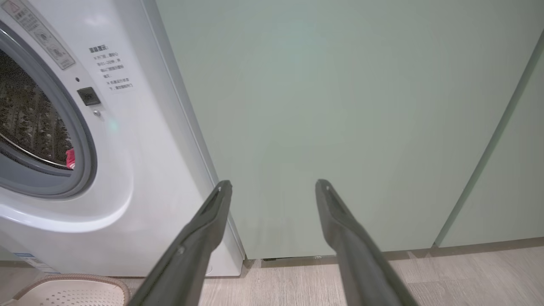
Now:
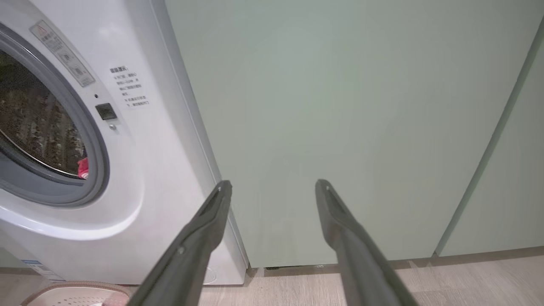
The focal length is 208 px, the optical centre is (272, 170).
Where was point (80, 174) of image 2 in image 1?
[68, 164]
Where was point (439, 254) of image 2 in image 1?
[439, 245]
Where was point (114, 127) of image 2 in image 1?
[98, 113]
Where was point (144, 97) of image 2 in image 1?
[127, 79]
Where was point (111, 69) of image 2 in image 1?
[90, 49]
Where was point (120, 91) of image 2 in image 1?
[102, 72]
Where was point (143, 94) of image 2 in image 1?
[125, 76]
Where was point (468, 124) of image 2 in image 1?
[475, 110]
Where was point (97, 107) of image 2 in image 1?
[79, 91]
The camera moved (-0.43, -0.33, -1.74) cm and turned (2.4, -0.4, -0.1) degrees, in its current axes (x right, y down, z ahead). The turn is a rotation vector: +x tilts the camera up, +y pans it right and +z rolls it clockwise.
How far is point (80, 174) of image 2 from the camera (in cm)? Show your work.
Same point in image 1: (68, 164)
Lens distortion: too large to triangulate
Depth by eye: about 43.8 cm
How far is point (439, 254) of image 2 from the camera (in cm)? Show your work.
Same point in image 1: (439, 245)
Lens distortion: small
Corrected for the turn = (439, 245) rotated by (-2.4, 0.4, 0.1) degrees = (444, 256)
Parallax in x = 444 - 439 = 5 px, too small to triangulate
Depth by eye: about 46.9 cm
